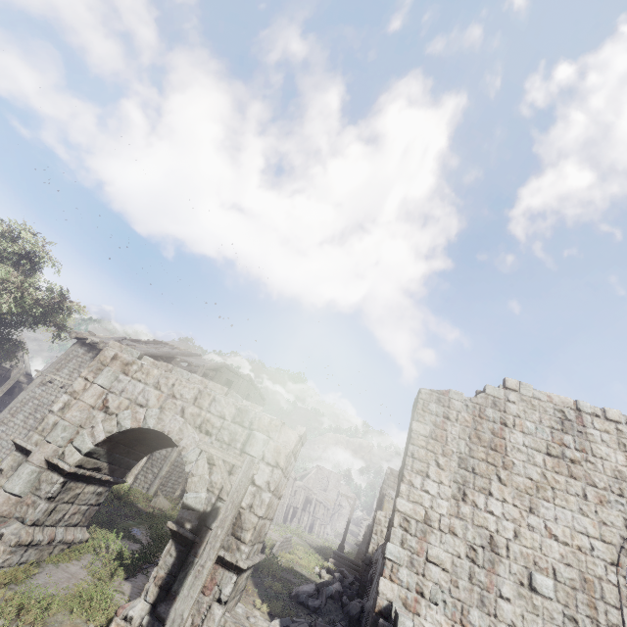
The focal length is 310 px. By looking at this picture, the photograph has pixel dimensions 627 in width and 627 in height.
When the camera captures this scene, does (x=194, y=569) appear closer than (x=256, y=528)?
Yes

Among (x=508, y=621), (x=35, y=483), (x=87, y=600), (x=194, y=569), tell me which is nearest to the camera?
(x=194, y=569)

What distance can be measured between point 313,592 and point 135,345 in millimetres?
17052

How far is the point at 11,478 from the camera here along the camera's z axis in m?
8.59

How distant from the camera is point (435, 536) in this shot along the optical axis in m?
7.93

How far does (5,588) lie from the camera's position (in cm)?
746

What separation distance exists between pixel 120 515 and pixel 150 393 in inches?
335

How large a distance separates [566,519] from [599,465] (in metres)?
1.88

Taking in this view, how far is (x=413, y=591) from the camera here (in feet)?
24.2

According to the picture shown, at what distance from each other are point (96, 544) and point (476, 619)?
1117cm

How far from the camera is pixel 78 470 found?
9086 mm

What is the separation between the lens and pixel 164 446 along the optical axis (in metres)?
11.5

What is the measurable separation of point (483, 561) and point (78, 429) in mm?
11853

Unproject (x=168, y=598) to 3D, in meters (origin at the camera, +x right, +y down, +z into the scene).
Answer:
(-3.33, 6.55, 7.22)

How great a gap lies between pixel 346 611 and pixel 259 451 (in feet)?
28.6

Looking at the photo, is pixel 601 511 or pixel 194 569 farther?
pixel 601 511

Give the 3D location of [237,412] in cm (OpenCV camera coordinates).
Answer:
(-238, 312, 984)

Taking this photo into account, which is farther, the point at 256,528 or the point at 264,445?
the point at 264,445

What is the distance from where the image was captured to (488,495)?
8.58 meters

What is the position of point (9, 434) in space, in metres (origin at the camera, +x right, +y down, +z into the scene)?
(-16.15, 6.42, 16.64)

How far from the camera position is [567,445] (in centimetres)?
912

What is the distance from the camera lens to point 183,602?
19.1ft

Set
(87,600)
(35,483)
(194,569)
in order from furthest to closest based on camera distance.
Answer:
(35,483)
(87,600)
(194,569)
